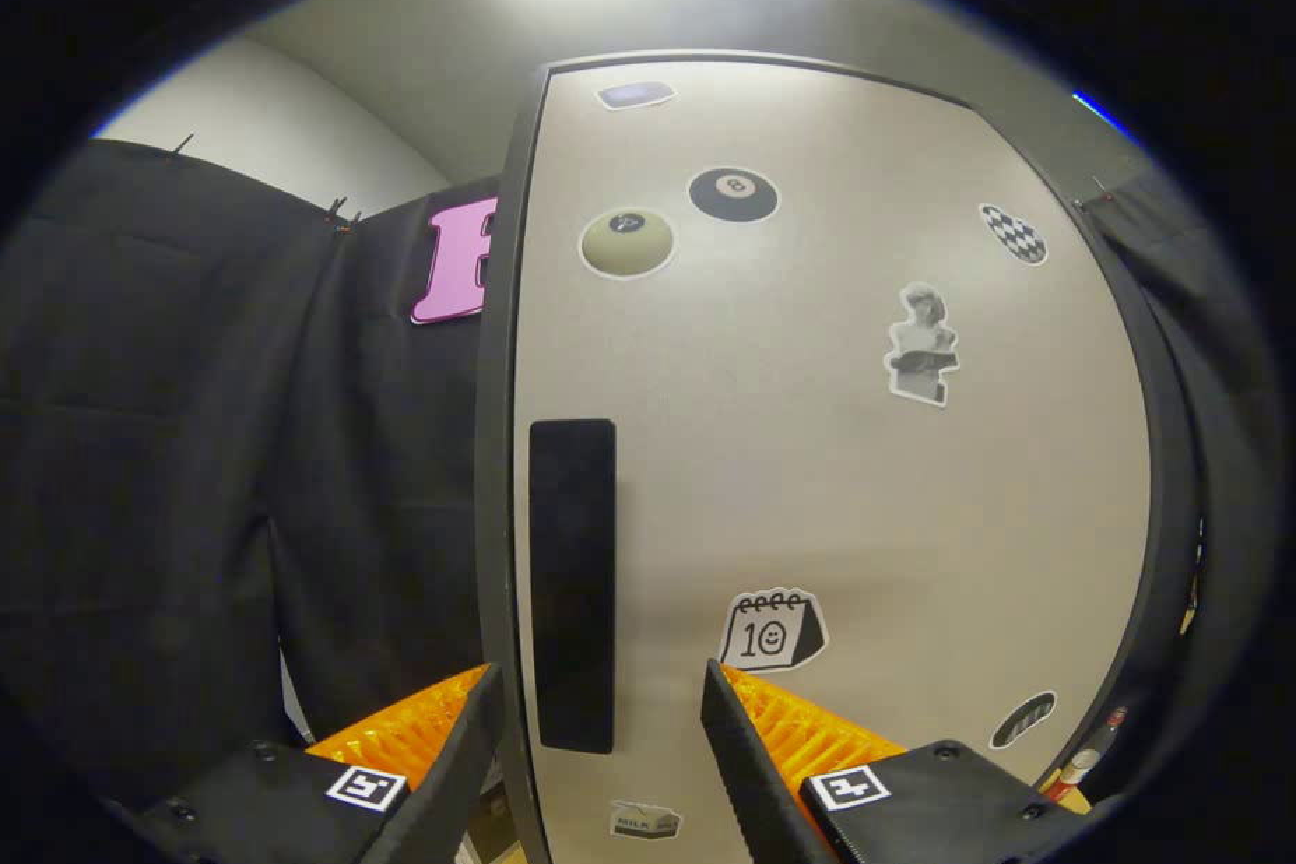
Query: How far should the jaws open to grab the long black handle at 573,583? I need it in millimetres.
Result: Probably around 30 mm.
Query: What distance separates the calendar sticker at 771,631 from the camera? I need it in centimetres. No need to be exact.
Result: About 17 cm from the camera.
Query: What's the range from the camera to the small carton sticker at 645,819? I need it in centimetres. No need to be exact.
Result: Somewhere near 19 cm.
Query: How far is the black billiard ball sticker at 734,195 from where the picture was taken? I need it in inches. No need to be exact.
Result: The depth is 7 in.
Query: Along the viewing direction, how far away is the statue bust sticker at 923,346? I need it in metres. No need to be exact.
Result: Depth: 0.15 m.
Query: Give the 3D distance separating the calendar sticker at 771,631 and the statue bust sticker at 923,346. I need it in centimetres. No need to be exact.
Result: ~15 cm
